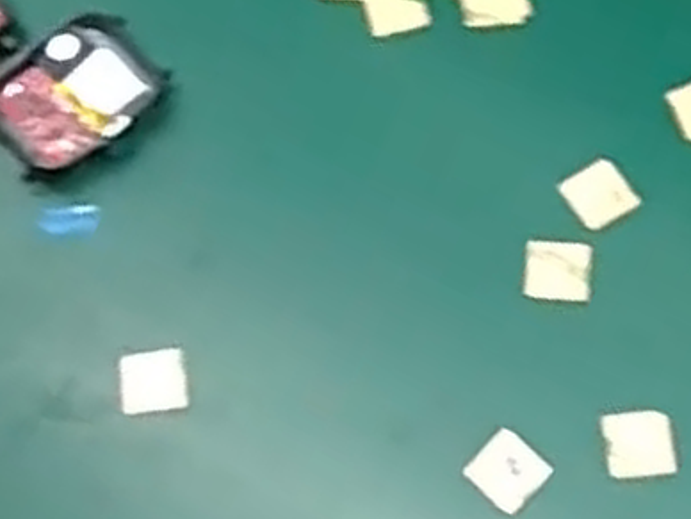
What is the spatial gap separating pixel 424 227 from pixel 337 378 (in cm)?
4.7

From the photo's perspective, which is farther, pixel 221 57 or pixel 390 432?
pixel 221 57

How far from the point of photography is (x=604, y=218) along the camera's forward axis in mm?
369

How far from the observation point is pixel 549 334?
0.359 metres

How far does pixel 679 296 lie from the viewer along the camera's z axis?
360 mm

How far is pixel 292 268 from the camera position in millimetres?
365

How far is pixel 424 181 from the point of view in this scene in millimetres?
372

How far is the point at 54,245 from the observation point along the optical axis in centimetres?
37.2

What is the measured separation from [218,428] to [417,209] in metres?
0.078

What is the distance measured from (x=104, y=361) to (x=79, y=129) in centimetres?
6.4

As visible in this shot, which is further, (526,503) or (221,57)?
(221,57)

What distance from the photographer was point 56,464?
35.5 centimetres

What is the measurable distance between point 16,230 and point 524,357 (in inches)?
5.46

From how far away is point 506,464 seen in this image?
13.62 inches

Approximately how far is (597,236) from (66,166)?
14.3cm

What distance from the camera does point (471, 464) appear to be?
0.348 m

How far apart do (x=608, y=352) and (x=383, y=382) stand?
5.8 centimetres

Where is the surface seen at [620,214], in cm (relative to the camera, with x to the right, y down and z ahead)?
(7.3, -1.2, 36.9)

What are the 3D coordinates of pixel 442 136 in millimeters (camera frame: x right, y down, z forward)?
(27, -34, 378)

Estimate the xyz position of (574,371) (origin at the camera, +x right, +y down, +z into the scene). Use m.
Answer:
(0.058, 0.029, 0.355)

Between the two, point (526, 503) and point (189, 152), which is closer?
point (526, 503)
